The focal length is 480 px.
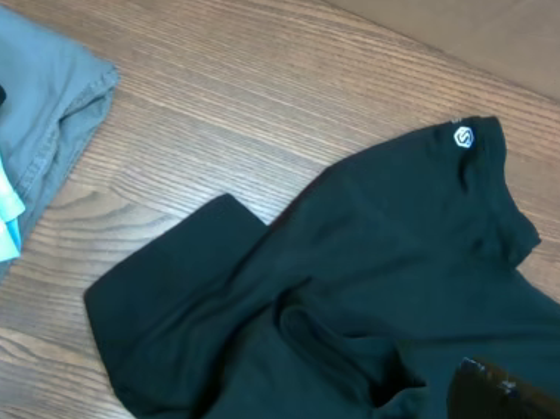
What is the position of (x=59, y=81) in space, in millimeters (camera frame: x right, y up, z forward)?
(-150, 87, 310)

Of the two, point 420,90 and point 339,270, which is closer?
point 339,270

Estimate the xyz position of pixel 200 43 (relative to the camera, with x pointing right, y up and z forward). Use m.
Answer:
(-0.074, 0.152, 0.431)

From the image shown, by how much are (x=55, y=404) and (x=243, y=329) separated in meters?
0.152

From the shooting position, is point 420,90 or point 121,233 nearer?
point 121,233

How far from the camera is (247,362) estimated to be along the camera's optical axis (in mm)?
371

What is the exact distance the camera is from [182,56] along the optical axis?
42.3 centimetres

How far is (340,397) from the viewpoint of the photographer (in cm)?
39.9

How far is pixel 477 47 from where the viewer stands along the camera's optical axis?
0.494 metres

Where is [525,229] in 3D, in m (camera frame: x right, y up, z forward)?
(0.237, -0.019, 0.496)

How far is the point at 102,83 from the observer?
0.319 meters

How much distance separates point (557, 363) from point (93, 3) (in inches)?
21.56

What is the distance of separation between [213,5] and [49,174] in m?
0.228

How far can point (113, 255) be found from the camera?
1.224ft

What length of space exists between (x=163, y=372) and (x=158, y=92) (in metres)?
0.233

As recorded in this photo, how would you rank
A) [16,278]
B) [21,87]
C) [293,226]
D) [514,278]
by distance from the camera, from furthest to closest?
[514,278], [293,226], [16,278], [21,87]

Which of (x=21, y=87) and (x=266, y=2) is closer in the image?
(x=21, y=87)

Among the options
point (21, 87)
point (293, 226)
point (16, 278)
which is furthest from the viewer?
point (293, 226)

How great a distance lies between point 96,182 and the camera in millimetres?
379

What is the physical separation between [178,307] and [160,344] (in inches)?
1.22

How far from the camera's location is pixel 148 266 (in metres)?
0.378

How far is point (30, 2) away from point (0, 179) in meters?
0.192

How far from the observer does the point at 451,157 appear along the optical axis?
48.4cm
